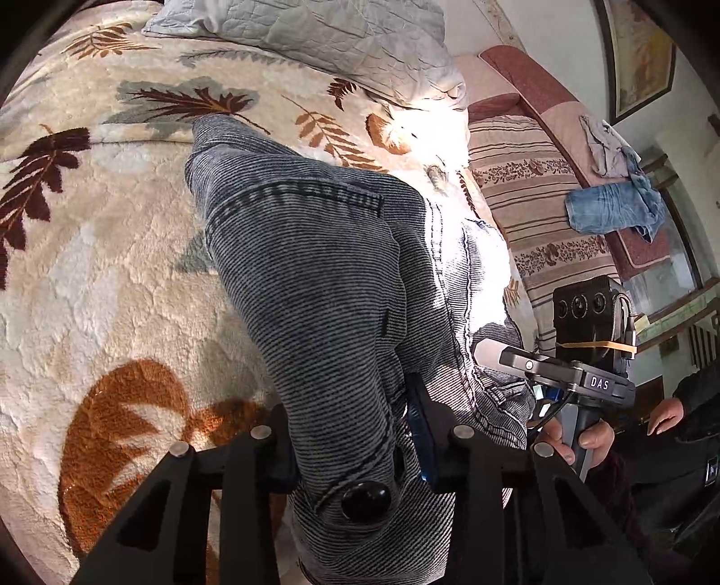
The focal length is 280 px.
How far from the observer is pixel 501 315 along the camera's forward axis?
7.04 inches

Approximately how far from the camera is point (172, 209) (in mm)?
117

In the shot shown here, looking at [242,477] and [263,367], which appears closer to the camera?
[242,477]

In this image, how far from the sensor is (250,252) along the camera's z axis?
7.6cm

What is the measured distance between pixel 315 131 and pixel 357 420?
0.954 ft

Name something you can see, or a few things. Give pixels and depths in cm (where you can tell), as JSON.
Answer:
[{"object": "dark button", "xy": [364, 500], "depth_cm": 6.2}, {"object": "striped cushion", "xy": [531, 198], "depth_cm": 58.2}, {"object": "cream leaf-patterned blanket", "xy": [90, 269]}, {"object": "grey quilted pillow", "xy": [314, 35]}]

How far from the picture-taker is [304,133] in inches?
9.31

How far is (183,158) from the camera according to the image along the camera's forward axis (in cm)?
13.0

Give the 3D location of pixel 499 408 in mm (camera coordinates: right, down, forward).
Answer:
(86, 61, 145)

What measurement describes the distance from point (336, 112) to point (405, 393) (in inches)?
14.56

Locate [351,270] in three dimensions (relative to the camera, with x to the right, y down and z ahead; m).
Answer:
(-0.002, -0.012, 0.086)

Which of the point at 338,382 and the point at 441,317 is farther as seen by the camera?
the point at 441,317

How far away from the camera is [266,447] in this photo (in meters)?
0.070

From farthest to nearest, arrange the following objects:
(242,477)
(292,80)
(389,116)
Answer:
(389,116)
(292,80)
(242,477)

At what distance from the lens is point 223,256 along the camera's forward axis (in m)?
0.078

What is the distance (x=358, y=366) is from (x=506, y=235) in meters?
0.662

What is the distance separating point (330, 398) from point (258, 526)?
4.0cm

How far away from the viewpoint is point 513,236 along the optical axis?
589 millimetres
